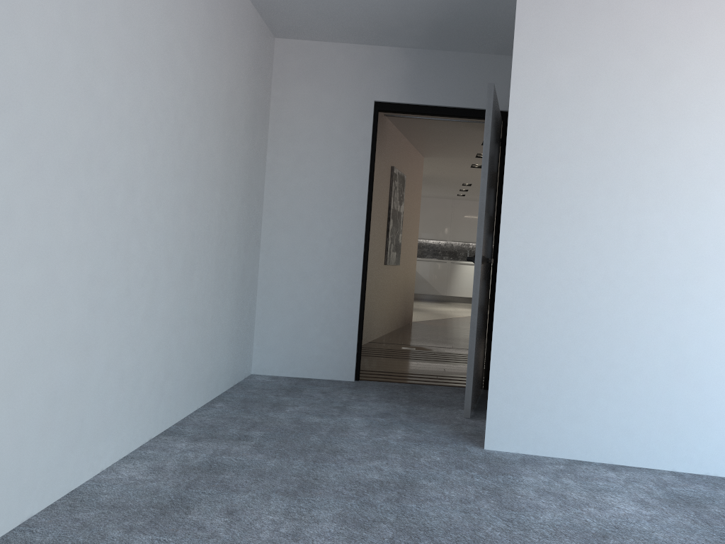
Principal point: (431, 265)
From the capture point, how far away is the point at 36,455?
2.04m

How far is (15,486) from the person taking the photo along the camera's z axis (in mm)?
1944

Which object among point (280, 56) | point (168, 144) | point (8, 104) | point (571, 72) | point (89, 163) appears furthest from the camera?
point (280, 56)

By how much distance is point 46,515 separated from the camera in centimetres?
206

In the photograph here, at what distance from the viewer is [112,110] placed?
2.37 metres

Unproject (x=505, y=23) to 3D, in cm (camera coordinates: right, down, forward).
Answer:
(48, -156, 403)

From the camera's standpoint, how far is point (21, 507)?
6.51 ft

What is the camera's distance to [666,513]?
247 centimetres

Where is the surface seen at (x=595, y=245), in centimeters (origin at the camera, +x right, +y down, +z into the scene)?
(82, -10, 308)

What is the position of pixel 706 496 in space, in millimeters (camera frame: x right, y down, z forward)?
(1198, 1001, 2707)

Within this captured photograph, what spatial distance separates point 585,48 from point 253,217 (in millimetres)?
2501

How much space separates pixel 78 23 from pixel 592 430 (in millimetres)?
2750

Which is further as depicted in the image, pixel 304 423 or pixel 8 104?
pixel 304 423

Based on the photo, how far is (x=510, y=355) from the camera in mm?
3144

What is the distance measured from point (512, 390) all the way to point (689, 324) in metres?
0.92

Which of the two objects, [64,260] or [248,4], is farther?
[248,4]

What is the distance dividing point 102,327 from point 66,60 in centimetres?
98

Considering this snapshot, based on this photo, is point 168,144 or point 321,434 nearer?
point 168,144

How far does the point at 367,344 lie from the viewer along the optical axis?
6.66 metres

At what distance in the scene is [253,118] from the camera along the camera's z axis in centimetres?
420

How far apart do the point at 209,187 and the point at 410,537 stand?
225 centimetres

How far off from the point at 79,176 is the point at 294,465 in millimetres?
1446

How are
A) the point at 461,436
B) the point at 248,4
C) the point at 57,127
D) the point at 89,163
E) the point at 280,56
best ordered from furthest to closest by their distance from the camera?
the point at 280,56 → the point at 248,4 → the point at 461,436 → the point at 89,163 → the point at 57,127
